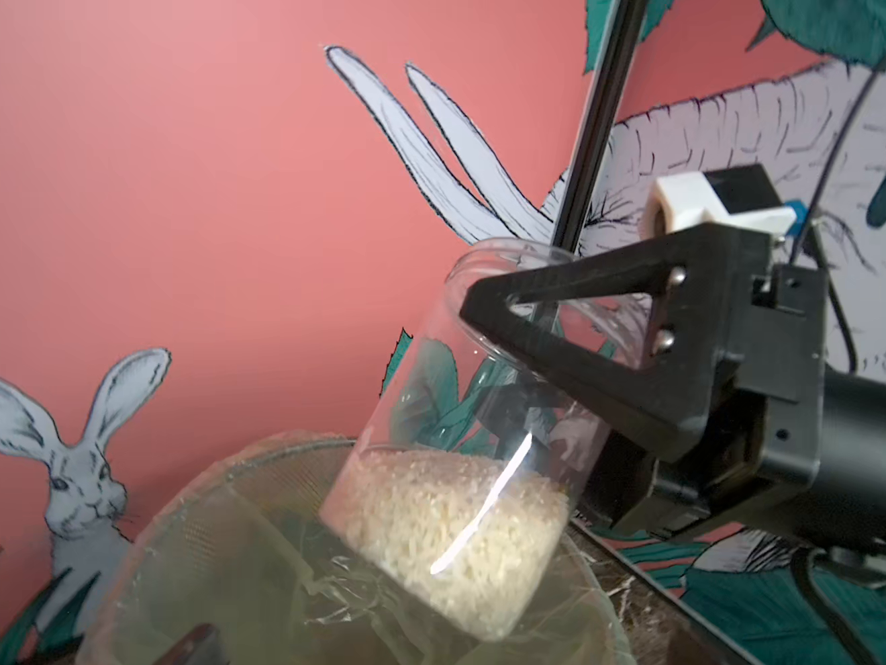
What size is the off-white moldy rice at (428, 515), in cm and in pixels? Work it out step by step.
True span: about 7.3 cm
Edges: (342, 472), (543, 573)
Span in the image = sqrt((543 - 342)^2 + (573 - 472)^2) = 225 px
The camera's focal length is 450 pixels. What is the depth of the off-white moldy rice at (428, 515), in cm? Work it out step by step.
Depth = focal length * true span / span in the image = 450 * 7.3 / 225 = 14.6 cm
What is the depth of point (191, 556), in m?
0.267
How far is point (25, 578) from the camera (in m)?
0.431
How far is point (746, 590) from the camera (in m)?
0.650
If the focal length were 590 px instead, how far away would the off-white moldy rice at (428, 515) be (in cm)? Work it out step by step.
Depth = focal length * true span / span in the image = 590 * 7.3 / 225 = 19.1 cm
